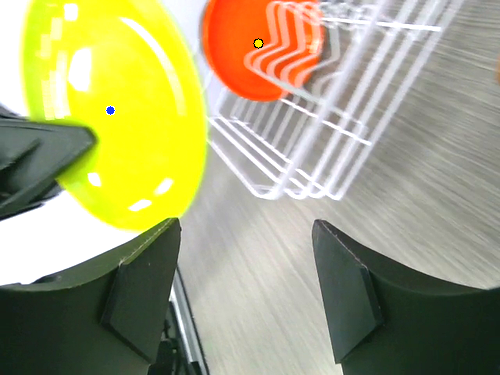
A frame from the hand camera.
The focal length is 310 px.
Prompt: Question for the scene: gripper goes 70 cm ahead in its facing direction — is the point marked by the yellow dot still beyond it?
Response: nope

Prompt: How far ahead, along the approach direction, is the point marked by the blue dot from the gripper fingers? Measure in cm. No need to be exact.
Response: 8

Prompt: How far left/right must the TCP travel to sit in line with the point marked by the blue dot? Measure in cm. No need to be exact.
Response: left 9

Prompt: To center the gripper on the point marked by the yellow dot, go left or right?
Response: right

